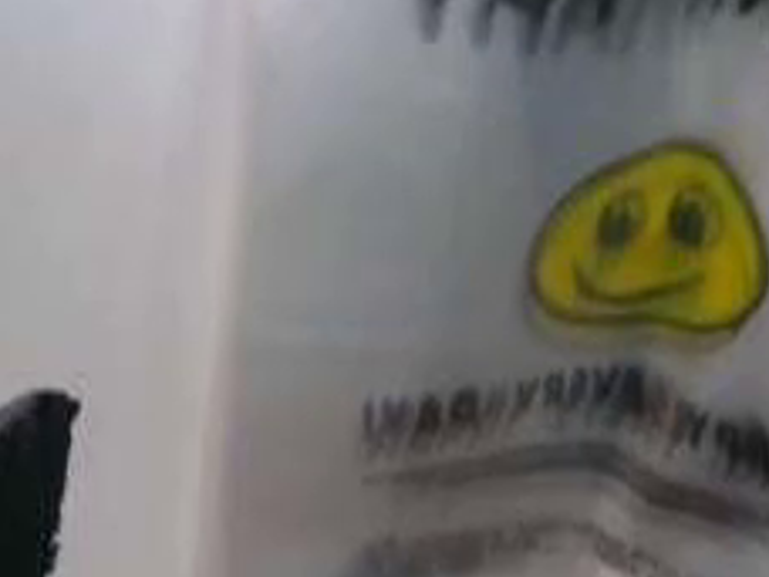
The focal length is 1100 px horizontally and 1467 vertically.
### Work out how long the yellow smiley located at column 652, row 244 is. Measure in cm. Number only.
8.9

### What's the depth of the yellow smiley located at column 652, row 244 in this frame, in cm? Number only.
42.6

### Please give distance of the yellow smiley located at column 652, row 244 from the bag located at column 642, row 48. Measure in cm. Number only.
6.7

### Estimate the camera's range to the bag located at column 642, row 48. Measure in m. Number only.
0.377

